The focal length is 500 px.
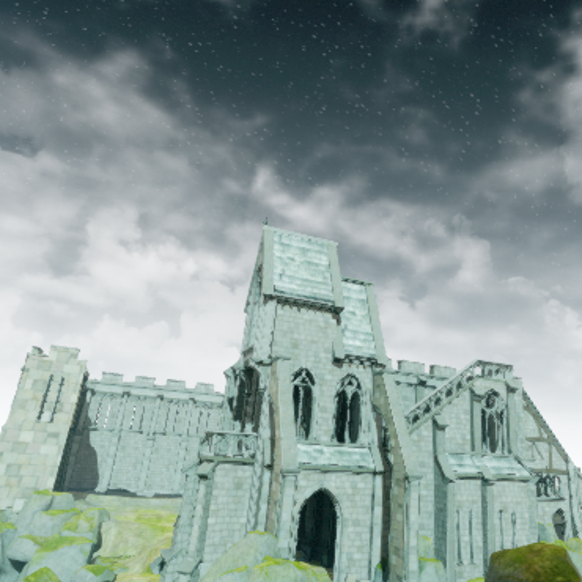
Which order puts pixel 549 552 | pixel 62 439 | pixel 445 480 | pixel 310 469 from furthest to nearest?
1. pixel 62 439
2. pixel 445 480
3. pixel 310 469
4. pixel 549 552

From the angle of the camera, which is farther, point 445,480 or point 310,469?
point 445,480

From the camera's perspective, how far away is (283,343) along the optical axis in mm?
32232

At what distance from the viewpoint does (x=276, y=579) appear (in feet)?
65.2

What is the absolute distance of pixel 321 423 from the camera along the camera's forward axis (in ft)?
104

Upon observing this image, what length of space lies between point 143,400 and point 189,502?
3443 cm

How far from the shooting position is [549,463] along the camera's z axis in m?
40.4

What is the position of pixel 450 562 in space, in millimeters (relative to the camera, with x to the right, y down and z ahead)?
(9914, 16435, 30960)

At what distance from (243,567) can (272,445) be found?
737 centimetres

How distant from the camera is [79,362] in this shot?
50.7 metres

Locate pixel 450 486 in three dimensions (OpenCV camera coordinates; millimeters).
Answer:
(10399, 12480, 32162)

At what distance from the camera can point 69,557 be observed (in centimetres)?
4180

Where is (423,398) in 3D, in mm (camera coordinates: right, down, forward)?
(9472, 7490, 34888)

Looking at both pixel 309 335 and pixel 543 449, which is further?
pixel 543 449

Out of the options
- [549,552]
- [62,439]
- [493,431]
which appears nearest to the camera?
[549,552]

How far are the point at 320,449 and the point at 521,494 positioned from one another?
601 inches

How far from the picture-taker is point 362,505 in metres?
30.4

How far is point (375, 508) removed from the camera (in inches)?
1192

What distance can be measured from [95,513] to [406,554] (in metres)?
29.1

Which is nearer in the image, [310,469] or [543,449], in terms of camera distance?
[310,469]

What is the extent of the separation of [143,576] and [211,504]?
10.2 metres

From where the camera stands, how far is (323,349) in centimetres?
3288

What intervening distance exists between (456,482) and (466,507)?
1625 millimetres
